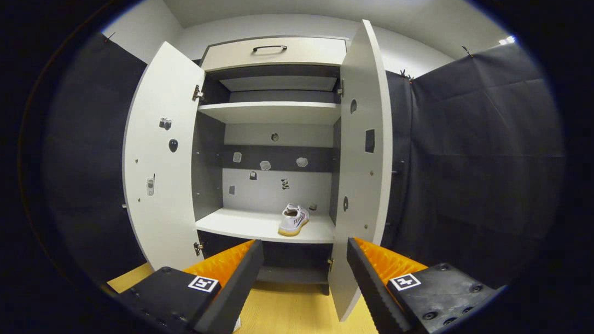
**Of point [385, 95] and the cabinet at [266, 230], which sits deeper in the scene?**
The cabinet at [266, 230].

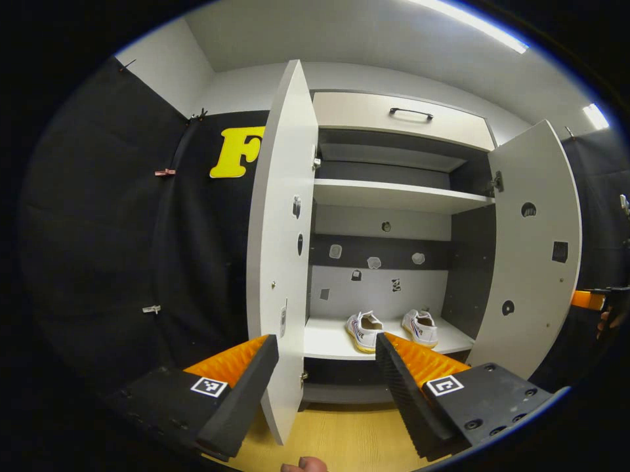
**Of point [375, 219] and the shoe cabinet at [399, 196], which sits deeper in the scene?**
Point [375, 219].

